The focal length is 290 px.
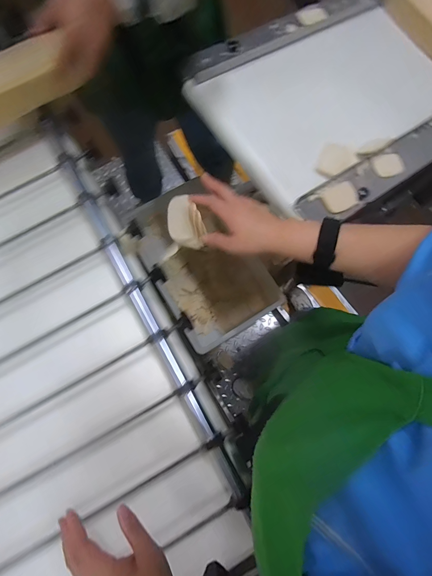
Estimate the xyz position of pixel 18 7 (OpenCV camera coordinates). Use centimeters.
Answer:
(-42.8, -60.6, 63.1)

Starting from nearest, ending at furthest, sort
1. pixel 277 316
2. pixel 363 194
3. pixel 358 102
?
1. pixel 363 194
2. pixel 358 102
3. pixel 277 316

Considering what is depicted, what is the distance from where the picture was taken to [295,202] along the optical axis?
0.617 meters

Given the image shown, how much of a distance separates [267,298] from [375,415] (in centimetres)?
105.8

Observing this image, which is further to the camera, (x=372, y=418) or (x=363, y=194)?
(x=363, y=194)

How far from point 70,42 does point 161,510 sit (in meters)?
0.761

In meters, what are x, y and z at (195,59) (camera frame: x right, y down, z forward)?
(-0.047, -0.525, 0.668)

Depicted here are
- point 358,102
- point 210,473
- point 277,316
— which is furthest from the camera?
point 277,316

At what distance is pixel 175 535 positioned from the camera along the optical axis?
0.450m

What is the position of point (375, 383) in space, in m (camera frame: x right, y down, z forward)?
(0.116, 0.069, 0.212)

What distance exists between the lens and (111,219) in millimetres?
570

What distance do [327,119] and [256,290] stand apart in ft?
2.160

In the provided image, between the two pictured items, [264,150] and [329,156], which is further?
[264,150]

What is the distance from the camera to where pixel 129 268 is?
514mm

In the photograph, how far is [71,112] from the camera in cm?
58.0

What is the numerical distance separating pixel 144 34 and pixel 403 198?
4.948 feet

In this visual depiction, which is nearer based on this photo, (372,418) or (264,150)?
(372,418)

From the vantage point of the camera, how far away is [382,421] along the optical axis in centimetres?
19.1

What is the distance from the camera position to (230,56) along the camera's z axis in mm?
717

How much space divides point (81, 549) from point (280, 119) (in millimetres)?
1061

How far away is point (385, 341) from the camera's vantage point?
0.226 metres

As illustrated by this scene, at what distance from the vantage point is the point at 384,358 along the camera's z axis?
22.2cm

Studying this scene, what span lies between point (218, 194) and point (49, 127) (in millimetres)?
372
